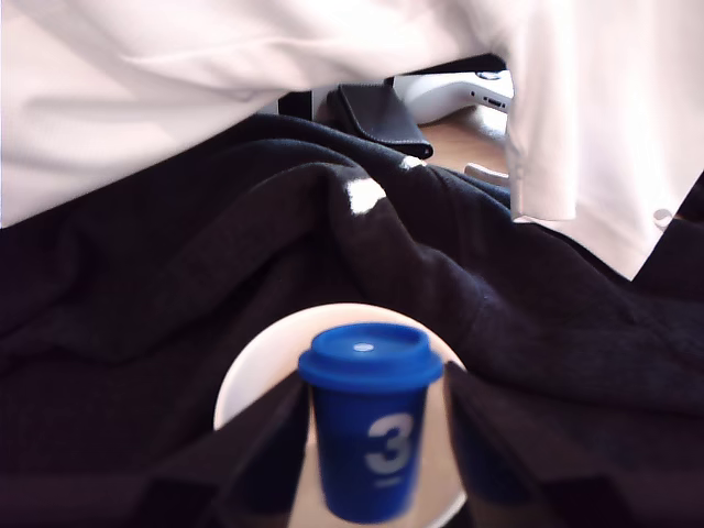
1. In the actual world, pixel <677, 304> is how far from the dark garment at pixel <166, 286>?
0.285 meters.
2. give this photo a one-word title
cup
3. I'd like the distance from the camera to pixel <383, 254>.
0.256 meters.
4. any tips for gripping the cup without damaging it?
hold it gently around the sides so you don't crush it or pop the lid off.
5. Checking: how far is pixel <365, 193> from my camera right now?
0.261 meters.
6. What's the depth of the dark garment at pixel <166, 286> in this frame?
0.249 meters.
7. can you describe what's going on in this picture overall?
a blue lidded cup with a white number 3 on it sits between the dark, blurry gripper fingers, with a round pale object behind it. dark, rumpled fabric fills most of the background, and white fabric hangs across the top. in a gap between the fabrics you can see a white device and a dark case-like item on a wooden surface.
